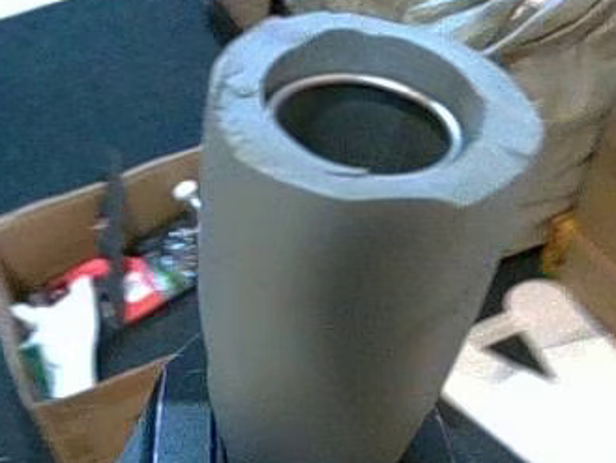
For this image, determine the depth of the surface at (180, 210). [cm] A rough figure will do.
103 cm
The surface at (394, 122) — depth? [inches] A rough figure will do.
3 in
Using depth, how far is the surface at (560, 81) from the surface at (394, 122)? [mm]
855 mm
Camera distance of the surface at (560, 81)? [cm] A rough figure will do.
87 cm
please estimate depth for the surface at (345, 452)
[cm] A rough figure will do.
7 cm
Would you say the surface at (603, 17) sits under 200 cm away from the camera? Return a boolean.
true
